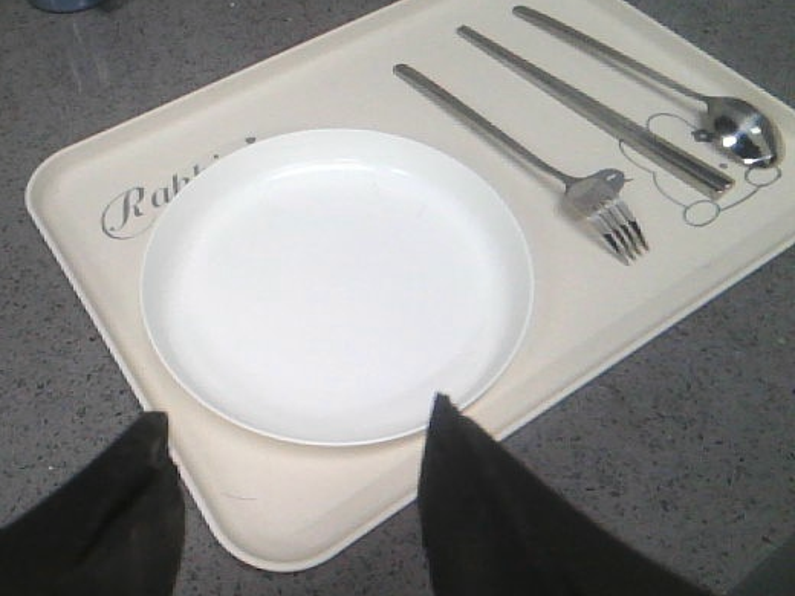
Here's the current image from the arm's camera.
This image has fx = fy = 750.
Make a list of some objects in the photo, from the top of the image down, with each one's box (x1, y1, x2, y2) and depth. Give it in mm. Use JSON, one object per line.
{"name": "silver spoon", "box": [514, 6, 783, 167], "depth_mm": 411}
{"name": "silver knife", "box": [459, 26, 734, 199], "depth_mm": 394}
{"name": "silver fork", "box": [394, 64, 650, 264], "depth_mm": 381}
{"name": "white plate", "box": [141, 130, 534, 445], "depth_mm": 367}

